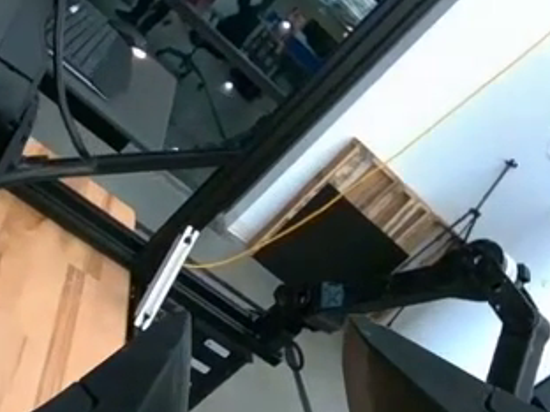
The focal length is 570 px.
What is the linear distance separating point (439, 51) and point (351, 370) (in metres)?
3.392

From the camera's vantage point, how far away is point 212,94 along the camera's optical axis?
3.552 meters

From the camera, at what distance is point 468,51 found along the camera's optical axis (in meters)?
3.251

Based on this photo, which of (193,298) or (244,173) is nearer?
(244,173)

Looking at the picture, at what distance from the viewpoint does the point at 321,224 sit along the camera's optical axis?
12.207ft

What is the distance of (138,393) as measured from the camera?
0.068 metres

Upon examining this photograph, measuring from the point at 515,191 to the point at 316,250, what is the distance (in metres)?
1.246

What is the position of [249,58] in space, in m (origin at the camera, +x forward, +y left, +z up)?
(3.593, 0.169, 0.908)

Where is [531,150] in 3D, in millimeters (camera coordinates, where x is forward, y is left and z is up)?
(3488, -1468, 314)

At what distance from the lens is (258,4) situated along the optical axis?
11.533 feet

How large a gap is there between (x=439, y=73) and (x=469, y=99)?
0.742 ft

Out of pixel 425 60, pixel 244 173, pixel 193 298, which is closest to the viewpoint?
pixel 244 173

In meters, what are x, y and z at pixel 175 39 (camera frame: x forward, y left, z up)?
(3.440, 0.606, 0.999)

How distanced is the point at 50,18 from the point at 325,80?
0.405 m

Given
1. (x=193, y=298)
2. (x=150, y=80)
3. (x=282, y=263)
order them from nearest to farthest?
(x=193, y=298), (x=150, y=80), (x=282, y=263)

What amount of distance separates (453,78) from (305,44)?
900mm

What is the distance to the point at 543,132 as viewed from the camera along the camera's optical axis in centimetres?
343.3

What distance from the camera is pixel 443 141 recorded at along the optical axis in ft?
11.433

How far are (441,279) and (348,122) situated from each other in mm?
2735

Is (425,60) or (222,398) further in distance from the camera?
(425,60)

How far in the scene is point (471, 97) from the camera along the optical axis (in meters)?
3.349

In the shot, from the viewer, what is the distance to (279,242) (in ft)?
12.195

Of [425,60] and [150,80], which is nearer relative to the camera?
[150,80]
